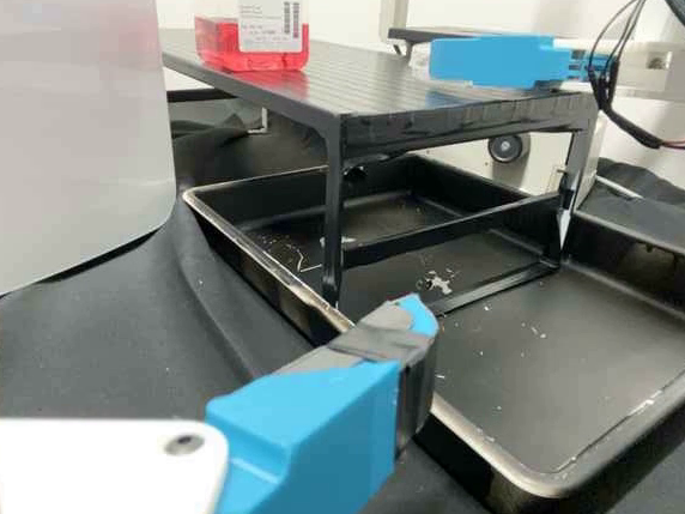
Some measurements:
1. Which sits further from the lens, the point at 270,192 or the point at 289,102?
the point at 270,192
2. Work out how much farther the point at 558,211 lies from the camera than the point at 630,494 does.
about 191 mm
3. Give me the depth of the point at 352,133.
about 282 mm
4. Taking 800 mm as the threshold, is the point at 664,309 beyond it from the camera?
no
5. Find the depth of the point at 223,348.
about 338 mm
